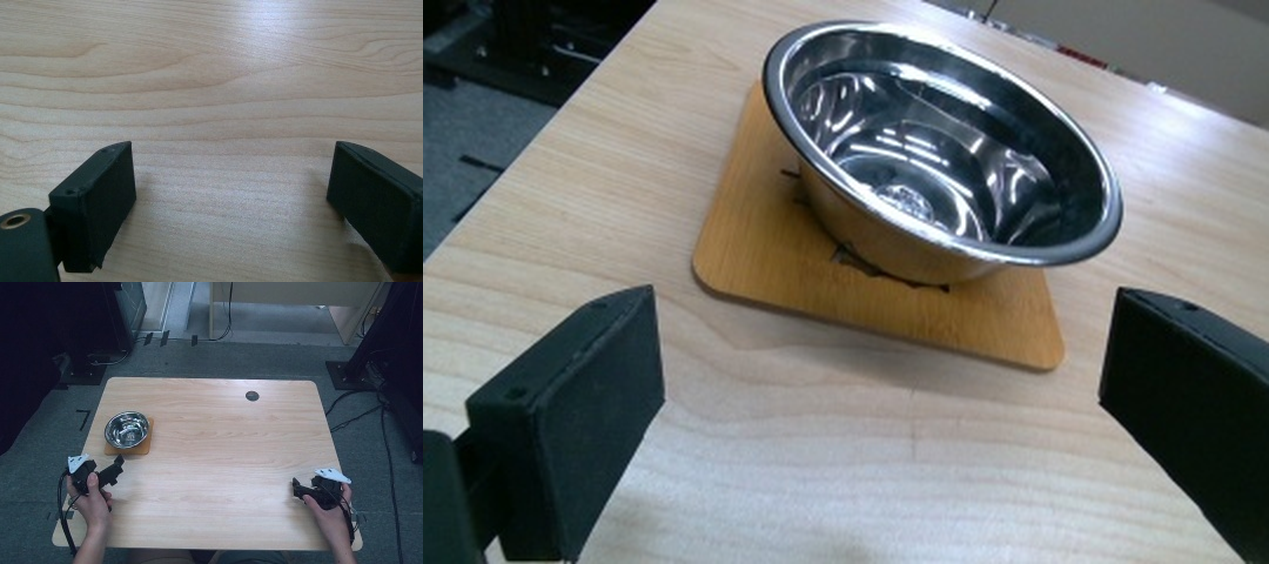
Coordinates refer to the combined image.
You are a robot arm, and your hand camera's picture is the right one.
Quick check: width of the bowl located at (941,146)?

11.9 centimeters

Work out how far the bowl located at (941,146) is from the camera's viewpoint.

23.7 centimeters

